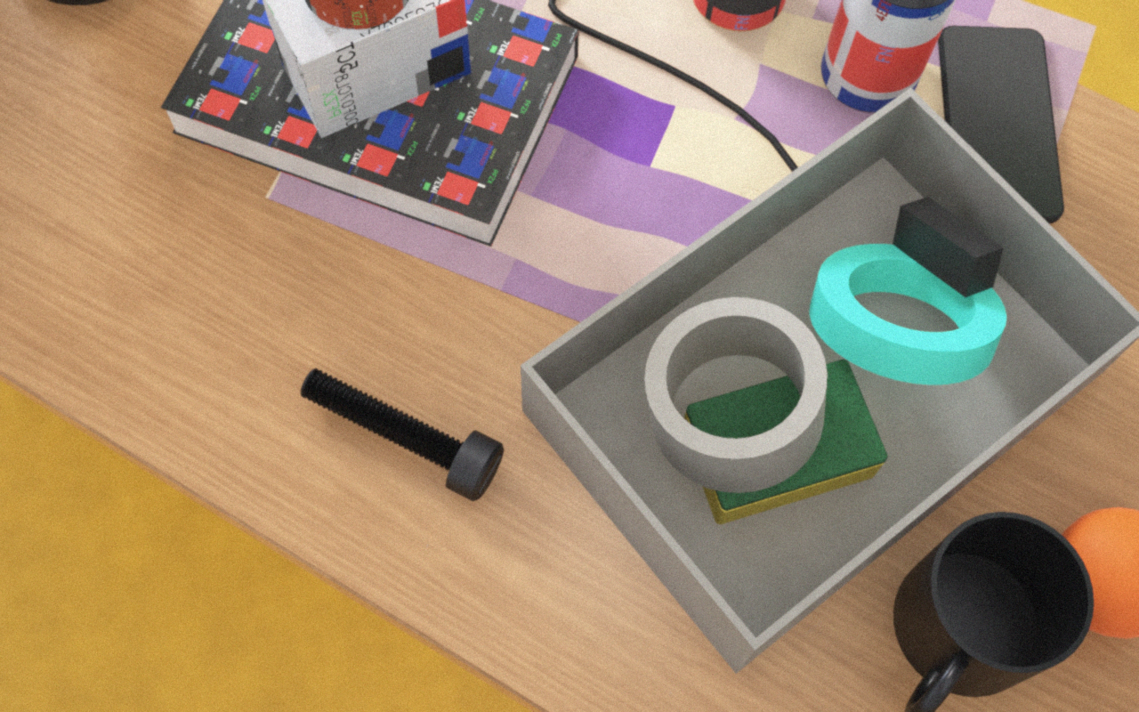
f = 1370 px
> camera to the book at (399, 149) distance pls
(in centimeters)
The depth is 87 centimetres.
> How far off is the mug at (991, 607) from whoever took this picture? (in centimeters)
I'd estimate 79 centimetres.
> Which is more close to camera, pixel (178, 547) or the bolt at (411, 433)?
the bolt at (411, 433)
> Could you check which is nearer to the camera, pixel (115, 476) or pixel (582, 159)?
Pixel (582, 159) is the nearer one.
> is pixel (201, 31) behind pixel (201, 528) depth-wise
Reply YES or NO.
NO
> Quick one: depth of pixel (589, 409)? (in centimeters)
Its depth is about 83 centimetres.
